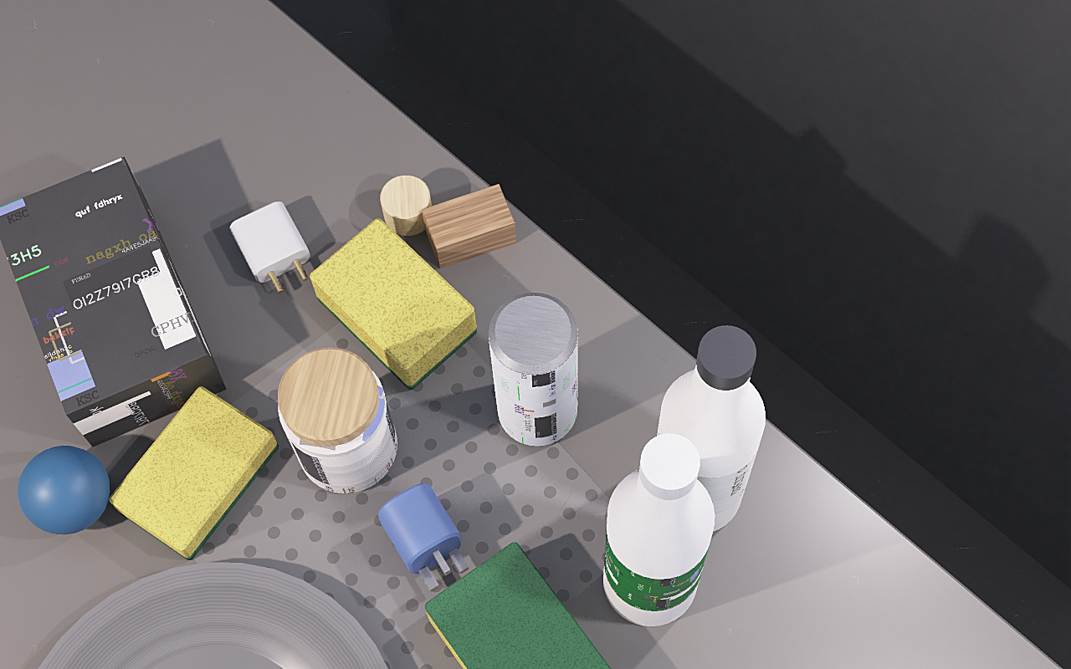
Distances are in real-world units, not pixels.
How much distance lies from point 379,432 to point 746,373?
0.862 ft

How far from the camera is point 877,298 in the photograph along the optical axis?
1.537 m

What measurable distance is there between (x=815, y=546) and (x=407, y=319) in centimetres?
30.3

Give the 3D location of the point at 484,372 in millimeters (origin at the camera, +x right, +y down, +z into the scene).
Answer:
(-35, 26, 1074)

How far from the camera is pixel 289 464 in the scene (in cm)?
105.1

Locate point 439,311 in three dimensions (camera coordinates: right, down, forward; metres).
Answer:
(-0.063, -0.015, 1.050)

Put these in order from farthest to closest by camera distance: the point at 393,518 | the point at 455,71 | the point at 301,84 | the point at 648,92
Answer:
the point at 455,71
the point at 648,92
the point at 301,84
the point at 393,518

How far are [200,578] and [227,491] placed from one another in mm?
57

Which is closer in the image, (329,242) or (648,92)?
(329,242)

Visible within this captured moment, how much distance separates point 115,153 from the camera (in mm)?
1149

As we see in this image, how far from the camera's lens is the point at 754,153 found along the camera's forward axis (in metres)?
1.511

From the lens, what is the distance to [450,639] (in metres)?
0.968

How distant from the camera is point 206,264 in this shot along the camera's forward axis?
43.76 inches

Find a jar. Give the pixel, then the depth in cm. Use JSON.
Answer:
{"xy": [337, 420], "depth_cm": 95.3}

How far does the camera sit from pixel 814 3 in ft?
4.134

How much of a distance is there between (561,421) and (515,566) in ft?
0.325

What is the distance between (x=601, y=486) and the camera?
1040mm
